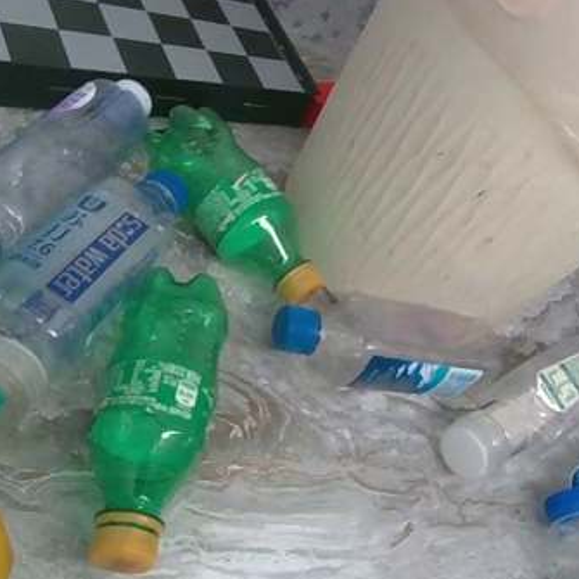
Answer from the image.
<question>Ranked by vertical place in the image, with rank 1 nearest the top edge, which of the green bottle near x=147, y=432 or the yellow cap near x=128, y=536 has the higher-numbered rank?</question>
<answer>the yellow cap</answer>
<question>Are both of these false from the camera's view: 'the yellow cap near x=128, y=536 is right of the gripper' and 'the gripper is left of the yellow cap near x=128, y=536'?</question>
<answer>yes</answer>
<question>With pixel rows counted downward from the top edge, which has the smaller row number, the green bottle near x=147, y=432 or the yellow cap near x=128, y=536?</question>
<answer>the green bottle</answer>
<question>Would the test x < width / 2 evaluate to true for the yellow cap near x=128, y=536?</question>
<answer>yes</answer>
